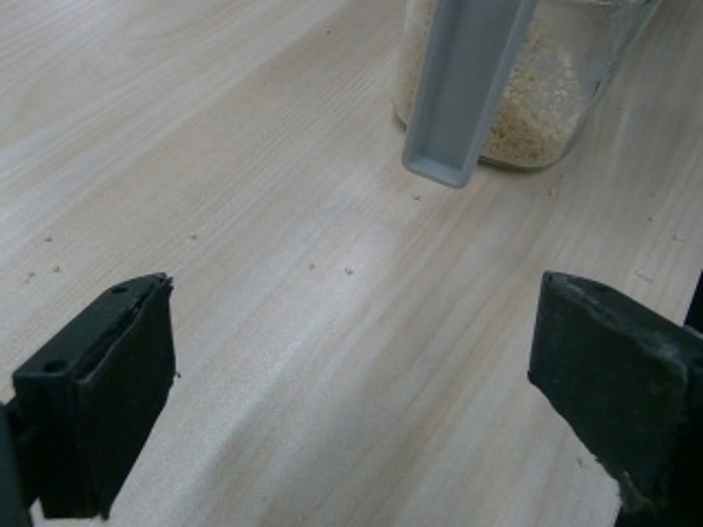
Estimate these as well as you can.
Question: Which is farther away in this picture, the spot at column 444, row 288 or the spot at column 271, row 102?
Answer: spot at column 271, row 102

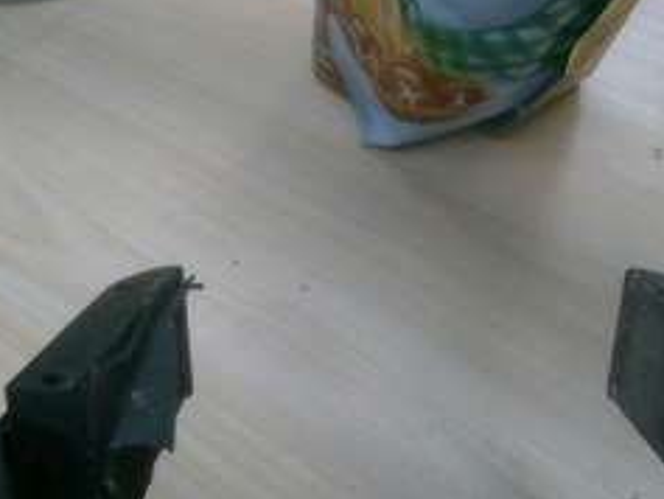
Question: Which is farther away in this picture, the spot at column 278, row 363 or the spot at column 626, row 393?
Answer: spot at column 278, row 363

